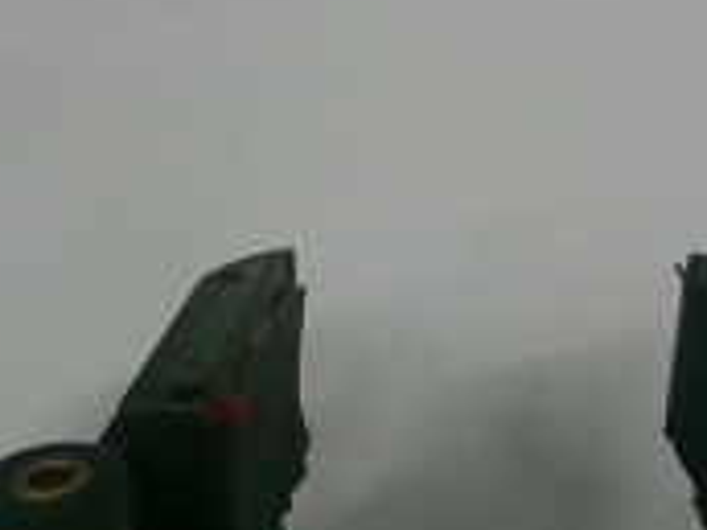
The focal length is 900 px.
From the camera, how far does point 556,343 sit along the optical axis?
133mm

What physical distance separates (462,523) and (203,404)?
58 mm

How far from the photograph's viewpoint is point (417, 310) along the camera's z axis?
13.8 centimetres

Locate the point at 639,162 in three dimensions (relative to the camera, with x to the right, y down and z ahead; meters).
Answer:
(0.050, -0.018, 0.153)

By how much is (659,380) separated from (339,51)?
3.45 inches

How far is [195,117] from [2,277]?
0.145ft

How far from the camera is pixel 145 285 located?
14.4 cm

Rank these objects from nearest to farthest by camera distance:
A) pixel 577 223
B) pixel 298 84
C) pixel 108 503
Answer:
pixel 108 503
pixel 577 223
pixel 298 84

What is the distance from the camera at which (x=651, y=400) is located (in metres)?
0.126

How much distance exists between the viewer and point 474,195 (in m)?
0.151

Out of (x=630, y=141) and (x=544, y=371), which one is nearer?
(x=544, y=371)

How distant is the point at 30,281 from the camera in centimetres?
14.5

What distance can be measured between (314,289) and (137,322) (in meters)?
0.028

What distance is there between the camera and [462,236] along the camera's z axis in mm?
146

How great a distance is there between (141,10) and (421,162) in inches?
2.74

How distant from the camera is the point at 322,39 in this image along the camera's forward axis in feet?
0.578

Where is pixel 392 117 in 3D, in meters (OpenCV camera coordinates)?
(0.007, -0.027, 0.163)

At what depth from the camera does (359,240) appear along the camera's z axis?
146 mm

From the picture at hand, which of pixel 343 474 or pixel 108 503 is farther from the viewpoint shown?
pixel 343 474

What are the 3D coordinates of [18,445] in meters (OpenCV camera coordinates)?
(-0.047, 0.026, 0.129)

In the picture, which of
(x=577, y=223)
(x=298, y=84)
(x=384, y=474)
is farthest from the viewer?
(x=298, y=84)

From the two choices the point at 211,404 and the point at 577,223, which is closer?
the point at 211,404

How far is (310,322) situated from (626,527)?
55 mm
